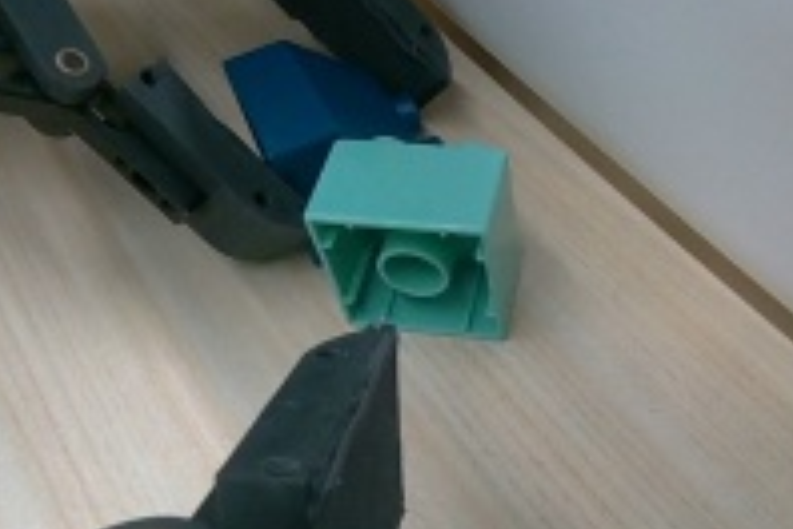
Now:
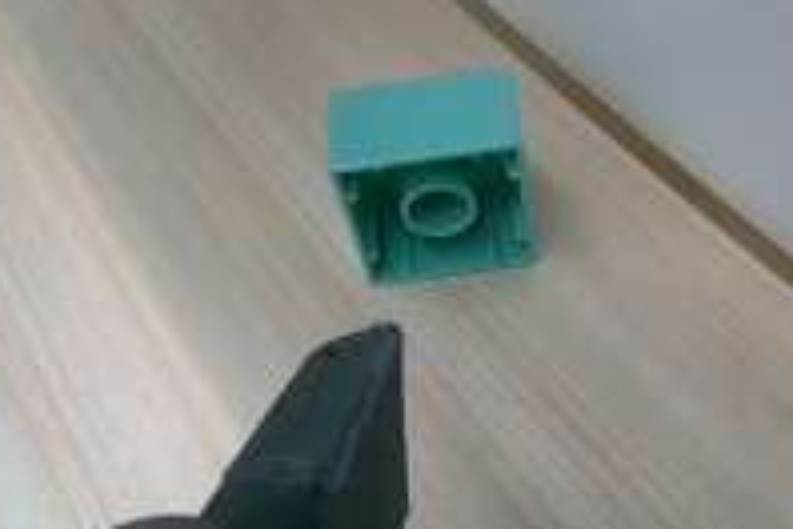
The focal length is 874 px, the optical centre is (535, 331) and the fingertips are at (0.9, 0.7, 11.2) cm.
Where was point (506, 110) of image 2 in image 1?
[483, 193]
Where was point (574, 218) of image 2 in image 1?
[567, 283]
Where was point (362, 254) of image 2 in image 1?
[339, 297]
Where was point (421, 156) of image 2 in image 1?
[391, 224]
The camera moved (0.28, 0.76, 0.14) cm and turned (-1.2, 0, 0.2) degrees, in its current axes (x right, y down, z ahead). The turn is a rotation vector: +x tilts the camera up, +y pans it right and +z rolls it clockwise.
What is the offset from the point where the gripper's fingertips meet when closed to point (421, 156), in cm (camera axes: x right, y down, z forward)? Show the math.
In image 1: (391, 224)
Lens distortion: small
Corrected for the turn = (391, 224) rotated by (1.2, 0, -0.2) degrees = (390, 206)
Shift in y = 206 - 156 = 50 px
Pixels from centre = 206 - 331 = -125 px
Depth = (focal length × move down - pixels from centre × move ahead) / shift = (874 × 0.76 - (-125) × 0.14) / 50 = (664.24 - (-17.5)) / 50 = 681.74 / 50 = 13.6 cm
Right of the camera = (x - centre x) × depth / focal length = (421 - 535) × 13.6 / 874 = -1.8 cm
Down from the camera = (y - centre y) × depth / focal length = (156 - 331) × 13.6 / 874 = -2.7 cm
Offset = (right, down, depth) - fingertips = (-1.8, -2.7, 13.6) - (0.9, 0.7, 11.2) = (-2.7, -3.4, 2.4) cm
Is that point where the fingertips would close? no
